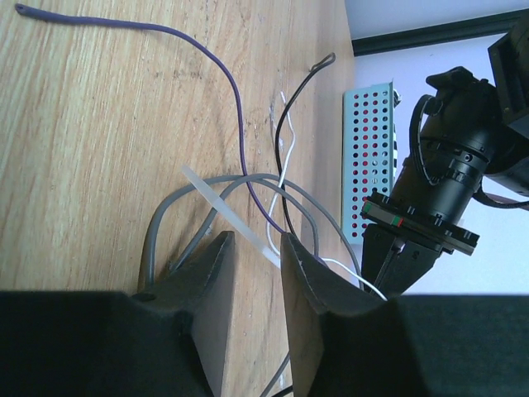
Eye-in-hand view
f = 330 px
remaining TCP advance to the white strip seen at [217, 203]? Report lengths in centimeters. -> 1.4 centimeters
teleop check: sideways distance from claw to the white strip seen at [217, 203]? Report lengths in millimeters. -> left 17 millimeters
